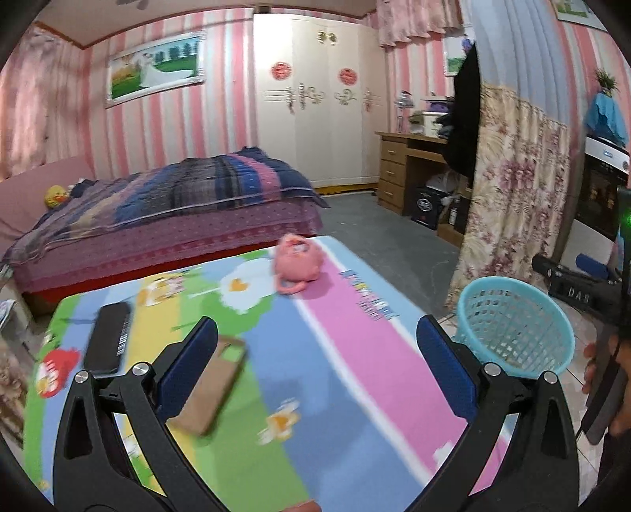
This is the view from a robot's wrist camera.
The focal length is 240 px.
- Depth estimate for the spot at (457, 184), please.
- 1.579 m.
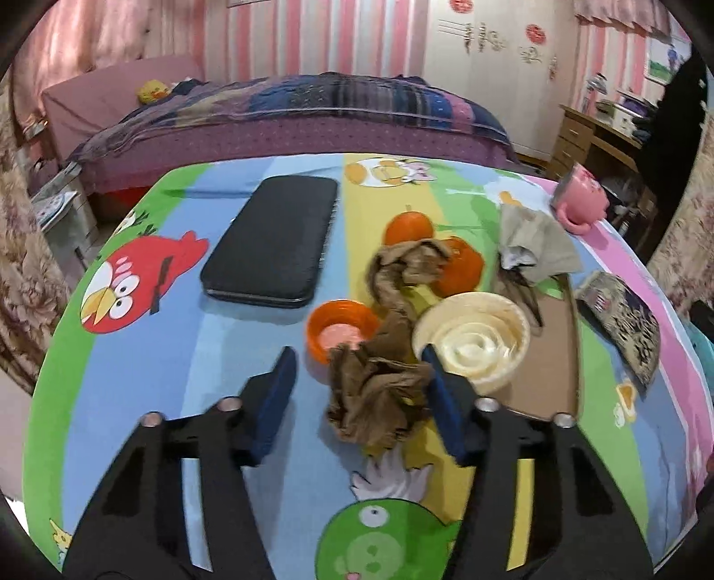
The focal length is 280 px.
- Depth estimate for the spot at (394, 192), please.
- 0.274 m.
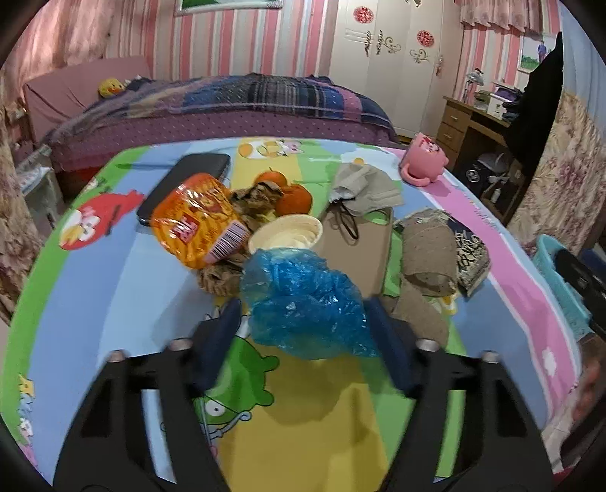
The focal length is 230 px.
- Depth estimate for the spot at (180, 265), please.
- 0.181 m.
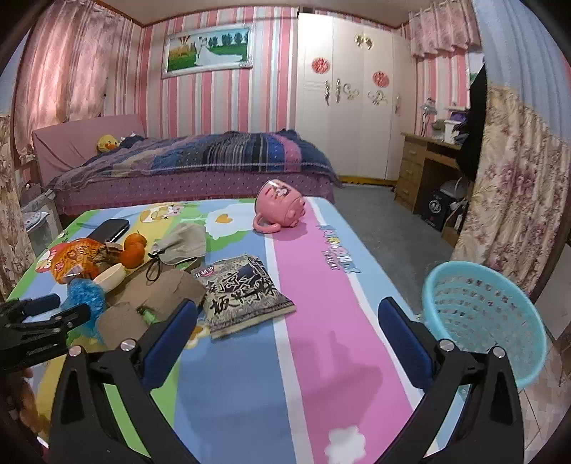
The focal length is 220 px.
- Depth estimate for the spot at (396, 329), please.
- 0.088 m.
